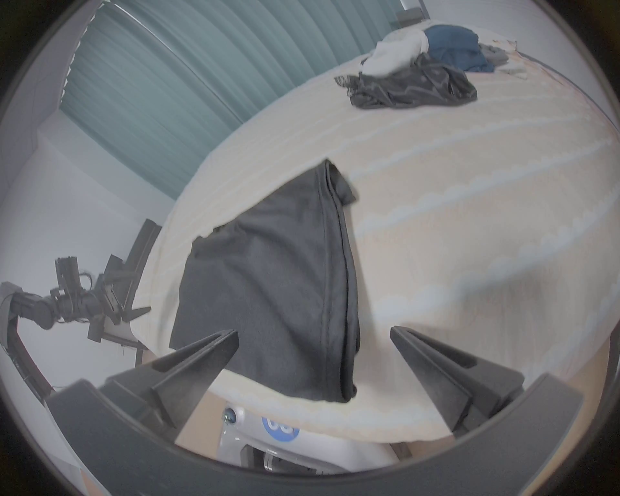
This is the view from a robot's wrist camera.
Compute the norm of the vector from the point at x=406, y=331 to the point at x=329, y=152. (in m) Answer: approx. 0.251 metres
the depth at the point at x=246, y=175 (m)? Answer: approx. 0.376 metres
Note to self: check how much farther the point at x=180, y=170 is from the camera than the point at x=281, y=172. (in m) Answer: approx. 1.355 metres
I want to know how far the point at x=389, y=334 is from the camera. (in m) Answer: approx. 0.102 metres
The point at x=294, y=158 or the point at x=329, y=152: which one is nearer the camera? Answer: the point at x=329, y=152
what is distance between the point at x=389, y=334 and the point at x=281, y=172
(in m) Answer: approx. 0.290 metres
